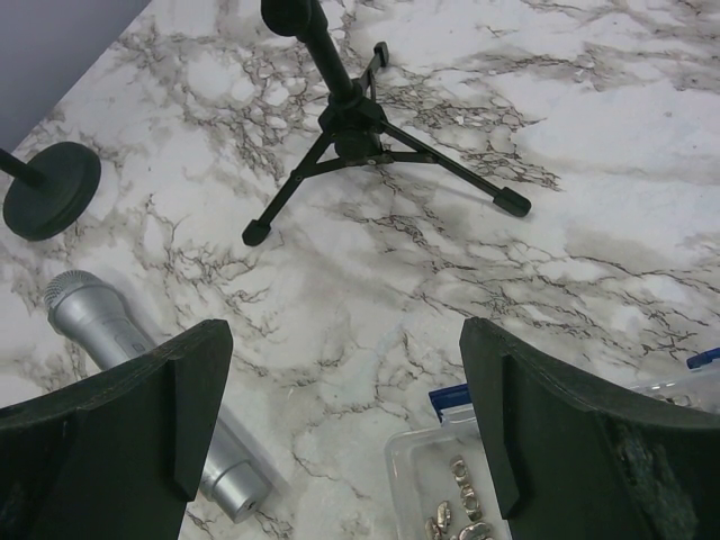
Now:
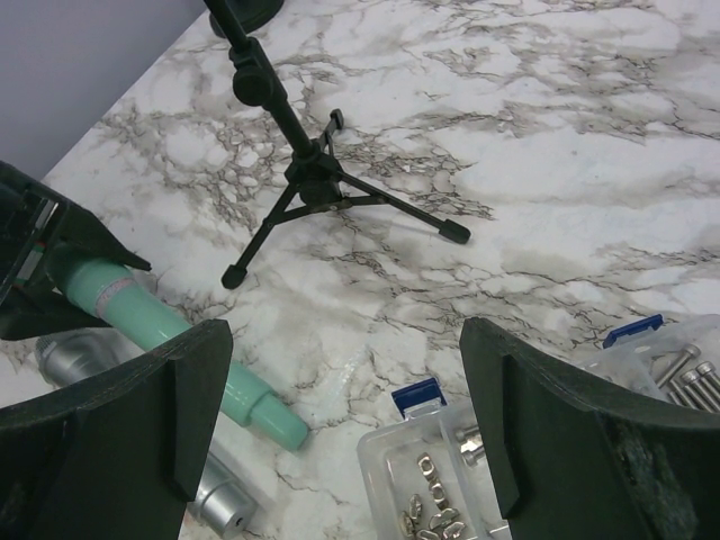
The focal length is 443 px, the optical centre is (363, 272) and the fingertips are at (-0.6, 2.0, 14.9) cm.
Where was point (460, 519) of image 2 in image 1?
[493, 534]
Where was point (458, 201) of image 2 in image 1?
[518, 165]
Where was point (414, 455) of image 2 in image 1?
[446, 456]
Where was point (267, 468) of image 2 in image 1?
[283, 448]
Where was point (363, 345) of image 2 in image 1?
[397, 325]
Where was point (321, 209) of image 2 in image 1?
[357, 163]
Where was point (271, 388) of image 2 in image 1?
[291, 362]
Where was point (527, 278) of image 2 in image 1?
[594, 265]
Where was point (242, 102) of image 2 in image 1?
[271, 29]
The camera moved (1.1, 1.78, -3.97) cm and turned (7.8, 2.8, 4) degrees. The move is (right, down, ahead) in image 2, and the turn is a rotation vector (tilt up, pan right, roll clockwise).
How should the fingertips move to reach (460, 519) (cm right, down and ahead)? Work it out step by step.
Same point in image 1: (493, 534)
Lens distortion: small
Corrected for the turn = (493, 534) rotated by (-7.8, -2.8, -4) degrees = (502, 608)
Shift in y = 608 - 519 = 89 px
Pixels from centre = 608 - 272 = 336 px
Depth = (focal length * move down - pixels from centre * move ahead) / shift = (443 * 1.78 - 336 * (-3.97)) / 89 = (788.54 - (-1333.92)) / 89 = 2122.46 / 89 = 23.8 cm
Right of the camera ≈ 5.3 cm
Down from the camera ≈ 13.4 cm
From the fingertips = (right, down, depth) - fingertips = (5.3, 13.4, 23.8) - (-0.6, 2.0, 14.9) = (5.9, 11.4, 8.9) cm
Between the fingers? no
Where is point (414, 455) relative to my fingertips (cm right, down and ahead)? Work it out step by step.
Same point in image 1: (446, 456)
Lens distortion: small
Corrected for the turn = (446, 456) rotated by (-7.8, -2.8, -4) degrees = (444, 523)
Shift in y = 523 - 455 = 68 px
Pixels from centre = 523 - 272 = 251 px
Depth = (focal length * move down - pixels from centre * move ahead) / shift = (443 * 1.78 - 251 * (-3.97)) / 68 = (788.54 - (-996.47)) / 68 = 1785.01 / 68 = 26.3 cm
Right of the camera = (x - centre x) * depth / focal length = (414 - 363) * 26.3 / 443 = 3.0 cm
Down from the camera = (y - centre y) * depth / focal length = (455 - 272) * 26.3 / 443 = 10.9 cm
From the fingertips = (right, down, depth) - fingertips = (3.0, 10.9, 26.3) - (-0.6, 2.0, 14.9) = (3.6, 8.9, 11.4) cm
Between the fingers? no
